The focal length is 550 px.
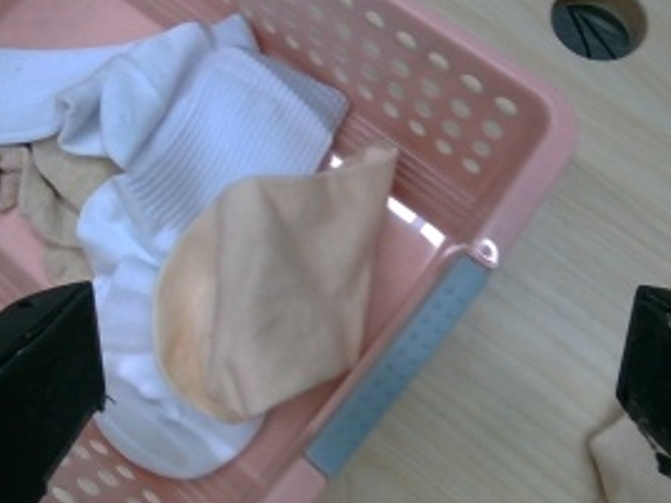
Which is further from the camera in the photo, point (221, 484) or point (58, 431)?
point (221, 484)

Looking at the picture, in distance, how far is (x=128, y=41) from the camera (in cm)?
29.0

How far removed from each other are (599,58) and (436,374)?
187 mm

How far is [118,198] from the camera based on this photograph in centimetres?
23.0

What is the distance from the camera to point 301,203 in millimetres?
211

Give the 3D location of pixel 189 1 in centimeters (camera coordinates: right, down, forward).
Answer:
(-7.8, -13.4, 29.0)

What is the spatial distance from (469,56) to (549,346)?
132mm

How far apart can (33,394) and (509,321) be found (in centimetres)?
21.7

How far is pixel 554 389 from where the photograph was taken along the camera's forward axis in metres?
0.242

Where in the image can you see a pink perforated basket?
(512, 156)

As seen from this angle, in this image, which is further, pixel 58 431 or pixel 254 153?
pixel 254 153

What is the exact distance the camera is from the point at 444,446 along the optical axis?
23.5 cm

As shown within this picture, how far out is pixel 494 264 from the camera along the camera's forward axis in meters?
0.172

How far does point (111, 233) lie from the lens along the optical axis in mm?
231

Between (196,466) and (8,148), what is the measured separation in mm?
170

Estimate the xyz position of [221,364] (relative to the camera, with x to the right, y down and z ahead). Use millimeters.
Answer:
(-40, 40, 191)

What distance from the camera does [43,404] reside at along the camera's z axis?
0.070 m

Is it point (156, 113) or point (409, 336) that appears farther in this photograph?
point (156, 113)
